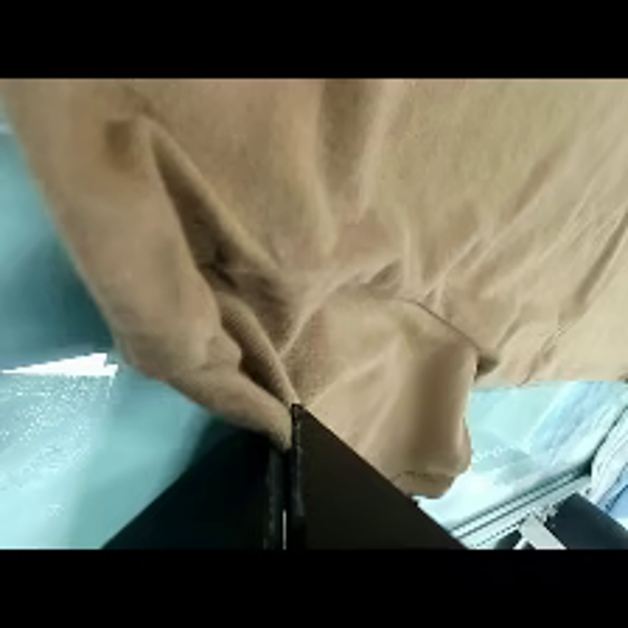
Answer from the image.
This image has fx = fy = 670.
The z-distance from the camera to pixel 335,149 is 16 centimetres.
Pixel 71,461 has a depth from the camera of 16 centimetres.
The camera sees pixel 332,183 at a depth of 17 centimetres.
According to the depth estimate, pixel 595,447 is 69 centimetres from the camera.
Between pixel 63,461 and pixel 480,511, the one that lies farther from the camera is pixel 480,511.
